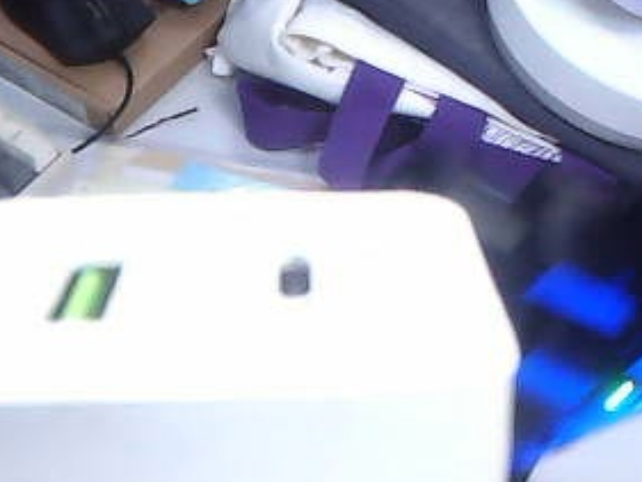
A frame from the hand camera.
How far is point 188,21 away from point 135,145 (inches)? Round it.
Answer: 4 inches
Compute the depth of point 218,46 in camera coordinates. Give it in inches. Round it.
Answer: 28 inches
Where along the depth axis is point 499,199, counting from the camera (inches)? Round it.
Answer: 12 inches
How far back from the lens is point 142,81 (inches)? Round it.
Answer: 27 inches
